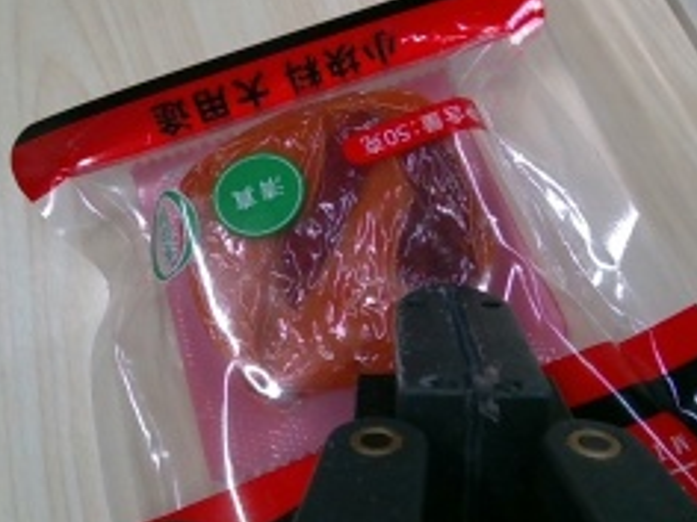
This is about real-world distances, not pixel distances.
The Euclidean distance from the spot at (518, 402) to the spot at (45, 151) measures 4.3 inches.
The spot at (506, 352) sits 3.2 inches from the camera.
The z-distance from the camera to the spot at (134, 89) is 5.4 inches.
